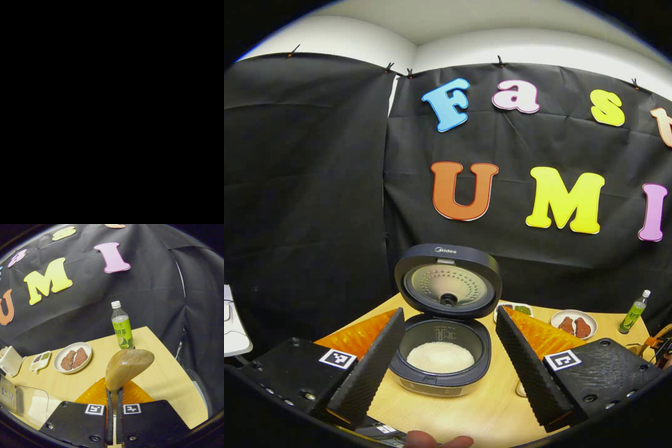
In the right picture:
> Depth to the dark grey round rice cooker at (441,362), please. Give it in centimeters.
37 cm.
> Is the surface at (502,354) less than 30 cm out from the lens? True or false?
False.
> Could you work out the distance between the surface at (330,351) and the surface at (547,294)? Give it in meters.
0.93 m.
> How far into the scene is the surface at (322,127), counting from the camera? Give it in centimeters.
65 cm.
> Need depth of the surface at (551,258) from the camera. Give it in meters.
0.76 m.
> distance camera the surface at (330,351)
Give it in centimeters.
6 cm.
